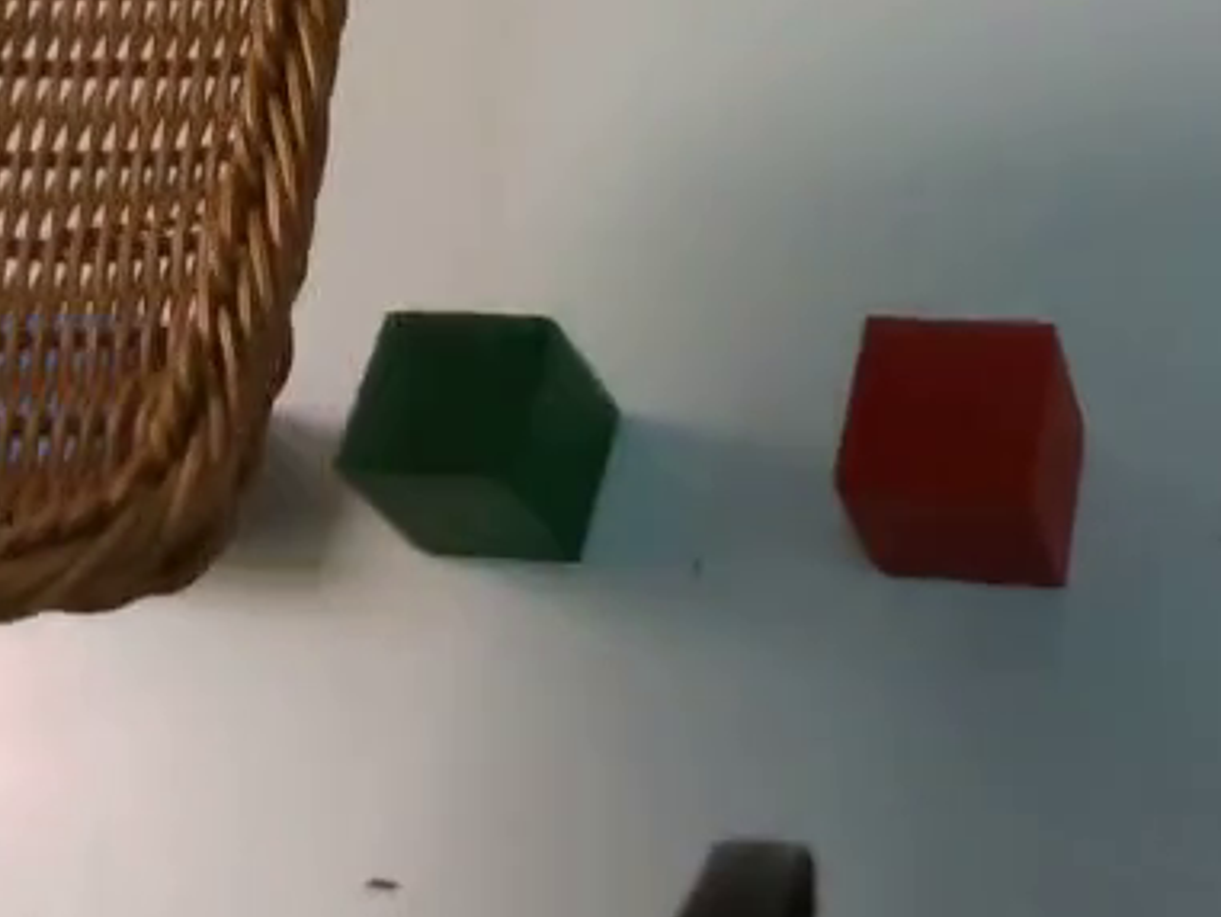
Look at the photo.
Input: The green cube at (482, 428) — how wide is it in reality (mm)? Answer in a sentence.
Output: The breadth of the green cube at (482, 428) is about 68 millimetres.
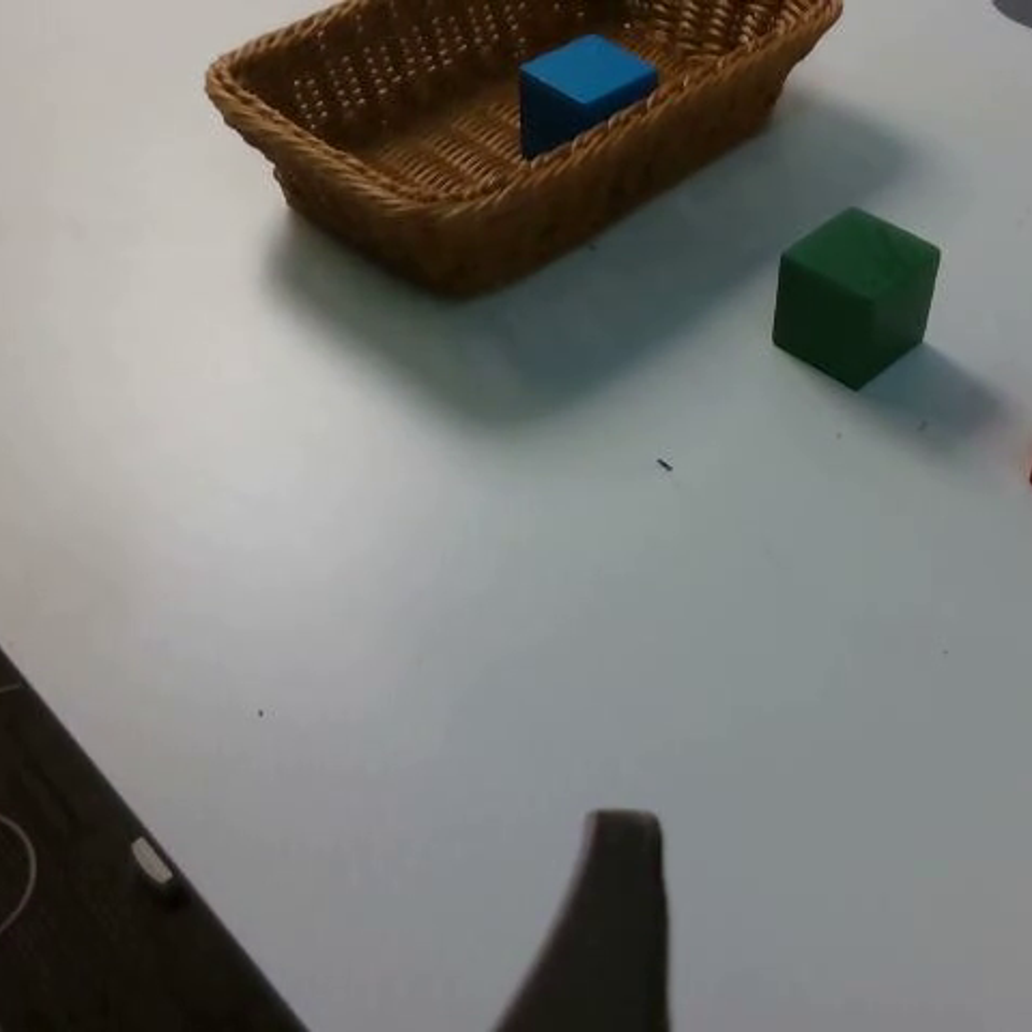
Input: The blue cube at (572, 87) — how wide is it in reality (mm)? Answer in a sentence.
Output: The breadth of the blue cube at (572, 87) is about 64 millimetres.
